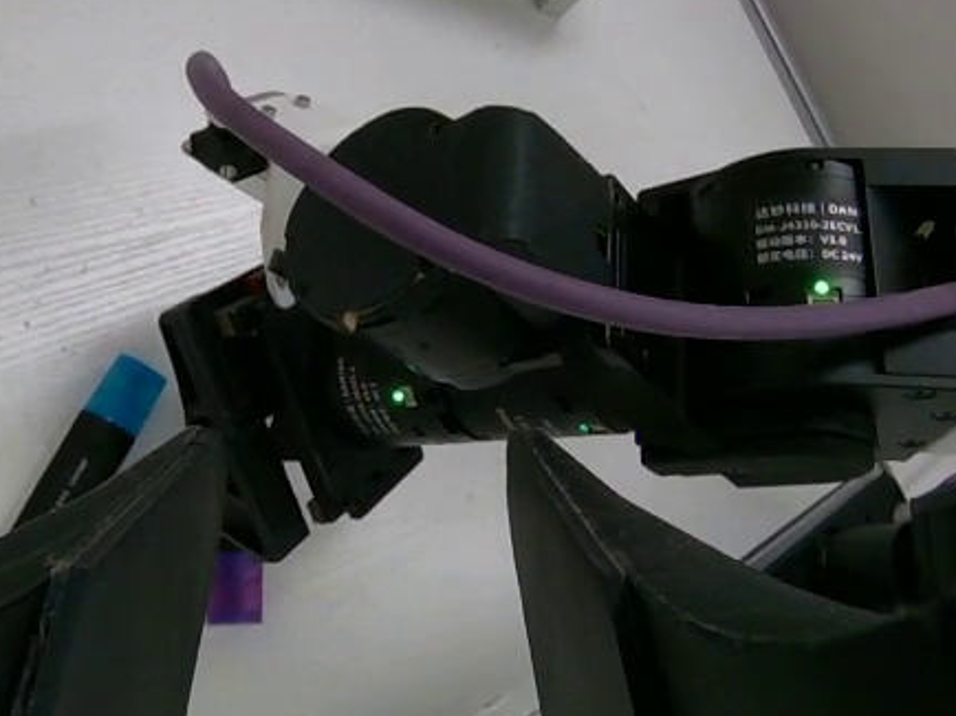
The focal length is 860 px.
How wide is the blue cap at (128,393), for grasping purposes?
25 mm
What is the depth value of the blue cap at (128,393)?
389 mm
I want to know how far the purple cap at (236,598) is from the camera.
383 mm
